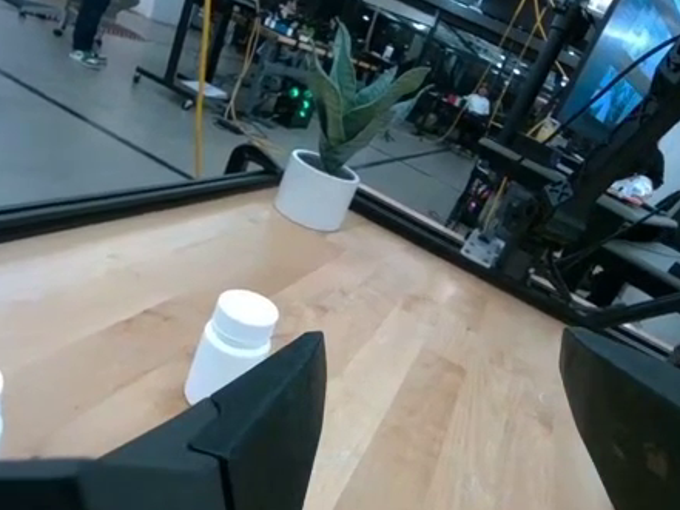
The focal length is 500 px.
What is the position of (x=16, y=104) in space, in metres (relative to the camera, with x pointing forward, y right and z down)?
(3.070, -1.847, -0.869)

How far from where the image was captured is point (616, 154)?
60.6 centimetres

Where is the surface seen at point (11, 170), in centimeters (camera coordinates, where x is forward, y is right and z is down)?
(236.3, -144.2, -37.5)

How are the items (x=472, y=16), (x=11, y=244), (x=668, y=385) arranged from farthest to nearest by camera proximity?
(x=472, y=16) > (x=11, y=244) > (x=668, y=385)

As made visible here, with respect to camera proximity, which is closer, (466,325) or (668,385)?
(668,385)

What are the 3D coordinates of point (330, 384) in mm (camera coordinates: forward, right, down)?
(386, -6, 99)

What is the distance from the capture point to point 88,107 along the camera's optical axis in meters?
3.490

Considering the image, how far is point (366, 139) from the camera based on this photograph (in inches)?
24.69

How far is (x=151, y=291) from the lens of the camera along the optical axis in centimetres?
41.5

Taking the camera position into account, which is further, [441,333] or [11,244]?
[441,333]

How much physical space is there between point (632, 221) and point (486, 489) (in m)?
0.973

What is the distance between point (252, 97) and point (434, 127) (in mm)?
1889

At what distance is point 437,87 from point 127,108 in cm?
295.6

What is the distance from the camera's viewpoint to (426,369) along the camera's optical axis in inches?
17.91

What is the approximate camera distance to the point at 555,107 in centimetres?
121.8

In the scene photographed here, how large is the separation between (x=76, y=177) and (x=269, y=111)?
105.47 inches

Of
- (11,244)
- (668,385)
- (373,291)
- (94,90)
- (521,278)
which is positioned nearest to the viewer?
(668,385)

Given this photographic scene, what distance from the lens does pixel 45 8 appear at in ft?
15.895

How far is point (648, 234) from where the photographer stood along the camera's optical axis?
4.254 feet

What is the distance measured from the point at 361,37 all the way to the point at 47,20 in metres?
2.899

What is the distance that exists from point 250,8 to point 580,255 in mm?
4135

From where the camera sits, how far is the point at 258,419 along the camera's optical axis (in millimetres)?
69

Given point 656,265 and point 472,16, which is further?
point 472,16
